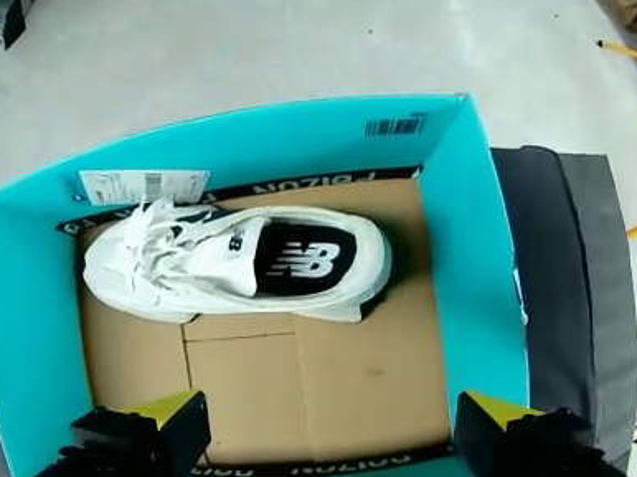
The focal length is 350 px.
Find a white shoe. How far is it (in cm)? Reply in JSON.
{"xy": [170, 263], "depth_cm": 23.4}
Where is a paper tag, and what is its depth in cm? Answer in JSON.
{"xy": [104, 185], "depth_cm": 23.5}
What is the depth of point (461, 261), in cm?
25.1
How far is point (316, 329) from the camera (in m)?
0.32
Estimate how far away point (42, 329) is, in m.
0.25
